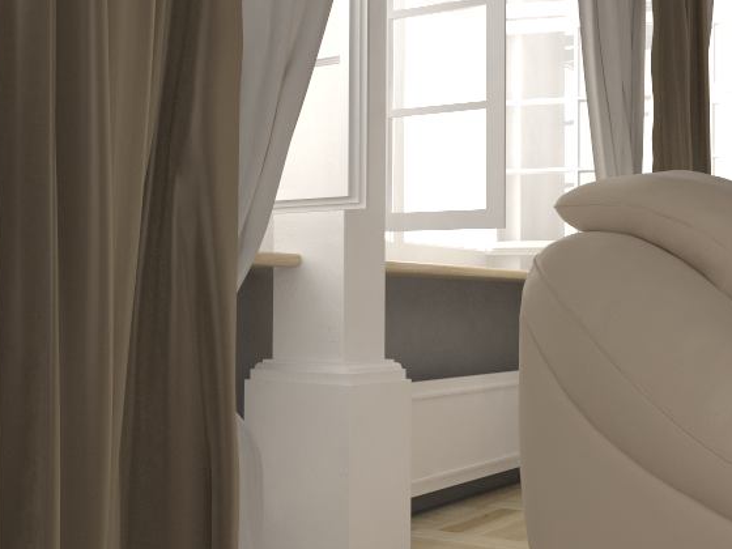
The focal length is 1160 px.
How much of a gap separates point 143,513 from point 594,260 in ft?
2.41

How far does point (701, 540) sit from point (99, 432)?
79cm

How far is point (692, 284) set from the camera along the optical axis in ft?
5.50

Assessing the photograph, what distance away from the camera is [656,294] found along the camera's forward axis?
165 cm

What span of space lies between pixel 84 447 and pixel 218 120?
52 centimetres

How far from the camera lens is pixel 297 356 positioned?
280cm

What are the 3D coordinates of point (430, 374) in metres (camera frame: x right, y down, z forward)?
(0.21, 0.34, 3.94)

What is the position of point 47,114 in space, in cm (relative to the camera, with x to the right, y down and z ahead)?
(-36, -18, 129)

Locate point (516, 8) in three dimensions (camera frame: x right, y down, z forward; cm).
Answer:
(58, -104, 459)

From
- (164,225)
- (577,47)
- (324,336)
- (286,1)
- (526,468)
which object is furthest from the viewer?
(577,47)

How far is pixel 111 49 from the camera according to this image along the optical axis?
139 cm

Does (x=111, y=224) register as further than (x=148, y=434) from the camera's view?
No

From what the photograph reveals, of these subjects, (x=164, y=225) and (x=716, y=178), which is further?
(x=716, y=178)

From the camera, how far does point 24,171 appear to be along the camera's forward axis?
1.29 m

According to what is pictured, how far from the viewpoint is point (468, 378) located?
3939 millimetres

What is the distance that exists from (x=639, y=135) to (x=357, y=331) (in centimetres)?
129

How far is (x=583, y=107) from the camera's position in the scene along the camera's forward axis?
4675 mm

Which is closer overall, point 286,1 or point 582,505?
point 582,505

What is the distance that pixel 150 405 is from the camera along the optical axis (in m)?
1.58

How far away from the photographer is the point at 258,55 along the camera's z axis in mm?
1839

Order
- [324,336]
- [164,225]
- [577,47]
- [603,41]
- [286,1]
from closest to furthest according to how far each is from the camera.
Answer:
[164,225] → [286,1] → [324,336] → [603,41] → [577,47]

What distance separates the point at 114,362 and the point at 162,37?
0.45m

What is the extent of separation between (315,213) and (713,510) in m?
1.42
